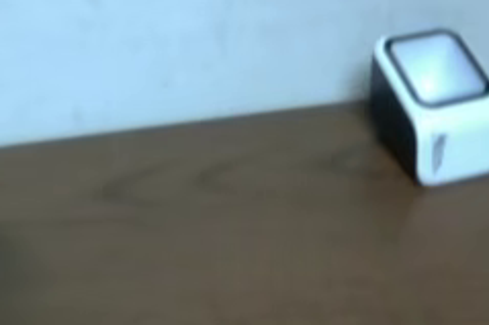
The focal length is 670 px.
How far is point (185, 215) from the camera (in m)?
0.553
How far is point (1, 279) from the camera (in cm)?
51.3
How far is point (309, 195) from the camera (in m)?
0.563
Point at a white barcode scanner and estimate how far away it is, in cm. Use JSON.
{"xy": [438, 105], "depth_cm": 53.5}
